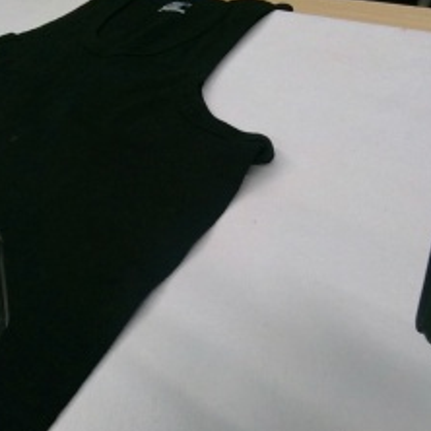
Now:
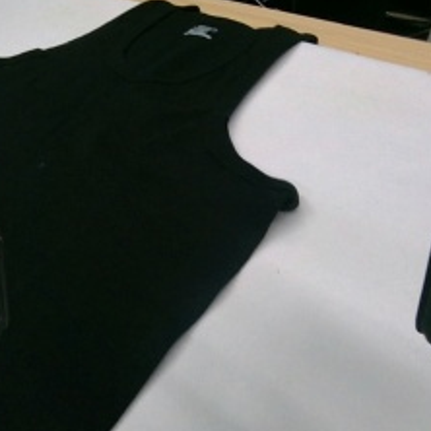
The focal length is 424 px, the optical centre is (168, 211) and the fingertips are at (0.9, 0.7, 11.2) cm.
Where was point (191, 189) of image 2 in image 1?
[164, 149]
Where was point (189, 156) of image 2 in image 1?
[162, 119]
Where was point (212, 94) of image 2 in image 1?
[186, 62]
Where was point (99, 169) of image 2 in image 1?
[72, 138]
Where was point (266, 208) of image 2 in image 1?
[240, 162]
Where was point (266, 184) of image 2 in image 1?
[240, 139]
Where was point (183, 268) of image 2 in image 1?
[157, 224]
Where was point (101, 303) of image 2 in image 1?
[74, 262]
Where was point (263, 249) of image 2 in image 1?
[238, 201]
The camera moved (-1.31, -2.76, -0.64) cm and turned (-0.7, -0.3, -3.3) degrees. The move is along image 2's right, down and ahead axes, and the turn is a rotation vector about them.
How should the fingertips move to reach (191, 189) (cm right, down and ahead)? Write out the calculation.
In image 1: (164, 149)
Lens distortion: small
With the camera's turn undone = (164, 149) rotated by (0.7, 0.3, 3.3) degrees = (170, 144)
Disparity in y = 144 - 189 = -45 px
Pixels from centre = 144 - 211 = -67 px
Depth = (focal length · move down - pixels from centre · move ahead) / disparity = (424 · (-2.76) - (-67) · (-0.64)) / (-45) = (-1170.24 - 42.88) / (-45) = -1213.12 / (-45) = 27.0 cm
Right of the camera = (x - centre x) · depth / focal length = (191 - 168) · 27.0 / 424 = 1.5 cm
Down from the camera = (y - centre y) · depth / focal length = (189 - 211) · 27.0 / 424 = -1.4 cm
From the fingertips = (right, down, depth) - fingertips = (1.5, -1.4, 27.0) - (0.9, 0.7, 11.2) = (0.6, -2.1, 15.8) cm
Between the fingers? no
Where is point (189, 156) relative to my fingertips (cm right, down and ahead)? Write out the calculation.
In image 1: (162, 119)
Lens distortion: small
With the camera's turn undone = (162, 119) rotated by (0.7, 0.3, 3.3) degrees = (170, 113)
Disparity in y = 113 - 156 = -43 px
Pixels from centre = 113 - 211 = -98 px
Depth = (focal length · move down - pixels from centre · move ahead) / disparity = (424 · (-2.76) - (-98) · (-0.64)) / (-43) = (-1170.24 - 62.72) / (-43) = -1232.96 / (-43) = 28.7 cm
Right of the camera = (x - centre x) · depth / focal length = (189 - 168) · 28.7 / 424 = 1.4 cm
Down from the camera = (y - centre y) · depth / focal length = (156 - 211) · 28.7 / 424 = -3.7 cm
From the fingertips = (right, down, depth) - fingertips = (1.4, -3.7, 28.7) - (0.9, 0.7, 11.2) = (0.5, -4.4, 17.5) cm
Between the fingers? no
